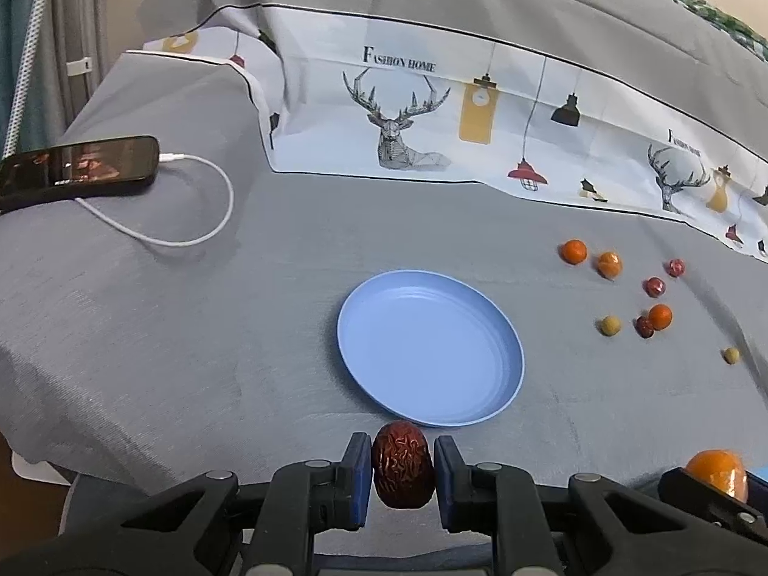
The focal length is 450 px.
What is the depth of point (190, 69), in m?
0.438
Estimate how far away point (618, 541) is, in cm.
6.6
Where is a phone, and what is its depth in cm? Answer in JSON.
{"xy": [115, 166], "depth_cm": 29.7}
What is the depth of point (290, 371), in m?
0.413
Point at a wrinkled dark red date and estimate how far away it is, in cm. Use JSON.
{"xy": [403, 468], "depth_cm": 12.7}
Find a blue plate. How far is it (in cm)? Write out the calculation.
Location: (426, 345)
Edges: (348, 297), (512, 399)
Apparent span = sqrt((512 - 348)^2 + (399 - 297)^2) = 193 px
Physical span: about 19.7 cm
Distance = focal length * physical span / apparent span = 450 * 19.7 / 193 = 45.9 cm
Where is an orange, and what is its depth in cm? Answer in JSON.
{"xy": [720, 468], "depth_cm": 16.0}
